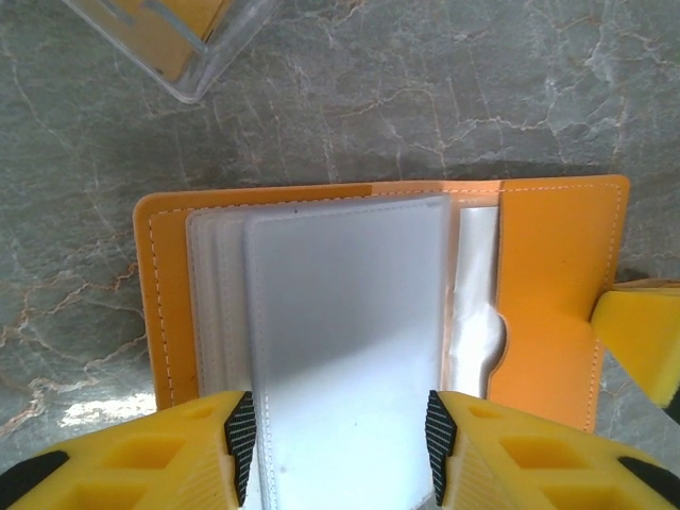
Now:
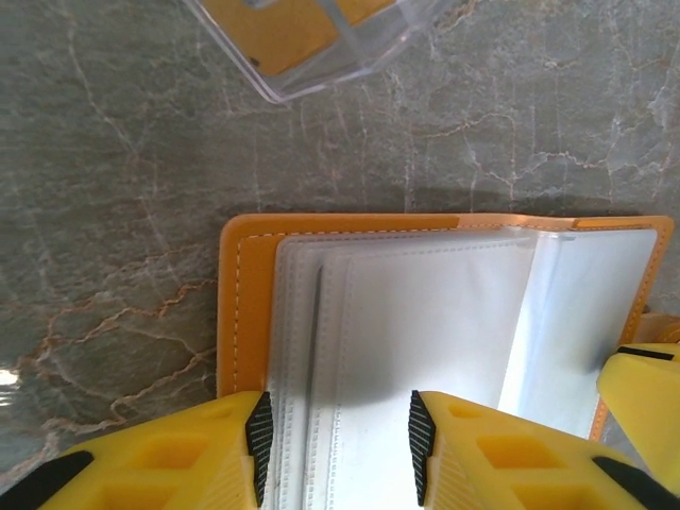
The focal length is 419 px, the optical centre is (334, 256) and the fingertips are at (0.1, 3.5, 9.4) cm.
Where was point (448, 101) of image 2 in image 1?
[356, 83]
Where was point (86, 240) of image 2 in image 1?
[46, 228]
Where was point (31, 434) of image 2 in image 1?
[21, 391]
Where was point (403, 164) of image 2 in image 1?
[320, 143]
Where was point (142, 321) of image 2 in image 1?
[101, 294]
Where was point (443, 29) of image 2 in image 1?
[338, 20]
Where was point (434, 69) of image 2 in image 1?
[335, 57]
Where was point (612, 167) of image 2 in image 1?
[556, 127]
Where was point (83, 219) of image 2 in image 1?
[41, 211]
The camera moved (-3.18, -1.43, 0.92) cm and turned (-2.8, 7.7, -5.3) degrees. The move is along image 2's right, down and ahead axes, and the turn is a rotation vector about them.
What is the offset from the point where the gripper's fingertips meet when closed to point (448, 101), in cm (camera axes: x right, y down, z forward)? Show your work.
Match in image 1: (356, 83)
Lens distortion: small
Without the rotation = (356, 83) rotated by (2.8, -7.7, 5.3) degrees = (317, 59)
Disparity in x = 317 - 448 = -131 px
Pixels from centre = 317 - 334 = -17 px
Depth = (focal length * move right - pixels from centre * move ahead) / disparity = (419 * (-3.18) - (-17) * 0.92) / (-131) = (-1332.42 - (-15.64)) / (-131) = -1316.78 / (-131) = 10.1 cm
Right of the camera = (x - centre x) * depth / focal length = (448 - 334) * 10.1 / 419 = 2.7 cm
Down from the camera = (y - centre y) * depth / focal length = (101 - 256) * 10.1 / 419 = -3.7 cm
From the fingertips = (right, down, depth) - fingertips = (2.7, -3.7, 10.1) - (0.1, 3.5, 9.4) = (2.6, -7.2, 0.7) cm
Is that point where the fingertips would close? no
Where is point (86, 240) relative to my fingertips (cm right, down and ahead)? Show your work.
Match in image 1: (46, 228)
Lens distortion: small
Without the rotation = (46, 228) rotated by (2.8, -7.7, 5.3) degrees = (-43, 171)
Disparity in x = -43 - 86 = -129 px
Pixels from centre = -43 - 334 = -377 px
Depth = (focal length * move right - pixels from centre * move ahead) / disparity = (419 * (-3.18) - (-377) * 0.92) / (-129) = (-1332.42 - (-346.84)) / (-129) = -985.58 / (-129) = 7.6 cm
Right of the camera = (x - centre x) * depth / focal length = (86 - 334) * 7.6 / 419 = -4.5 cm
Down from the camera = (y - centre y) * depth / focal length = (240 - 256) * 7.6 / 419 = -0.3 cm
From the fingertips = (right, down, depth) - fingertips = (-4.5, -0.3, 7.6) - (0.1, 3.5, 9.4) = (-4.6, -3.8, -1.8) cm
Is that point where the fingertips would close? no
